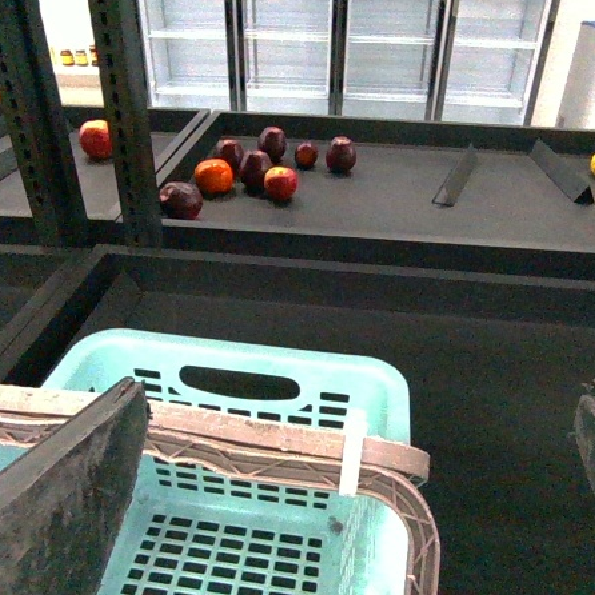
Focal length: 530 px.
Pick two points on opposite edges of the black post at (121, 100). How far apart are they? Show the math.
Actual size ≈ 5.6 cm
Opposite edges: (104, 103), (146, 97)
Size in the image = √((146 - 104)² + (103 - 97)²) = 42 px
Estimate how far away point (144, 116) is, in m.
0.753
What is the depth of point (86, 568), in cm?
8.0
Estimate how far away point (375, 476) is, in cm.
22.0
